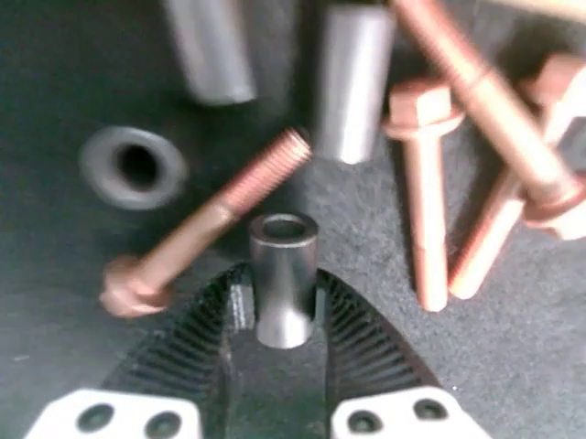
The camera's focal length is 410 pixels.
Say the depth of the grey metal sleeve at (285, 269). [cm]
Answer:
about 11.2cm
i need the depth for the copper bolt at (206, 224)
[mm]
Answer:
about 126mm
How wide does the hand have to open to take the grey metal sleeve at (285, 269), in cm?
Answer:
about 1.8cm
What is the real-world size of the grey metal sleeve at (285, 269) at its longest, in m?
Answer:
about 0.040m
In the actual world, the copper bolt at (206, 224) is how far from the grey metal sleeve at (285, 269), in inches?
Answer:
about 1.2in
